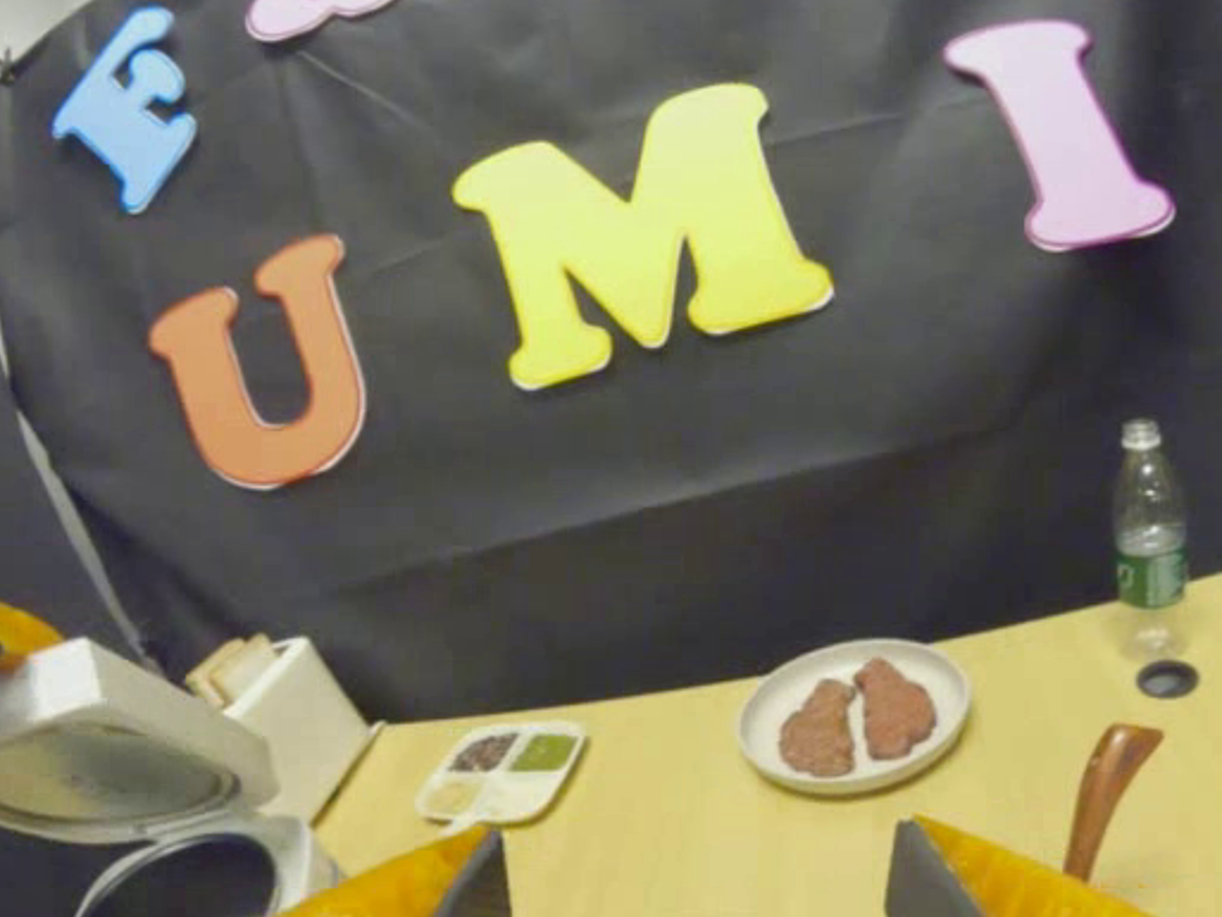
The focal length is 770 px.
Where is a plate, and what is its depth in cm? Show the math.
Pixel: (834, 660)
Edge pixels: (738, 741), (967, 695)
Apparent size = √((967 − 738)² + (741 − 695)²) = 234 px
Real size ≈ 19.8 cm
Depth = focal length × real size / apparent size = 770 × 19.8 / 234 = 65.2 cm
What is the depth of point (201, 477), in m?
0.860
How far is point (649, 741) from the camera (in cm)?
69.8
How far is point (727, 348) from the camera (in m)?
0.774
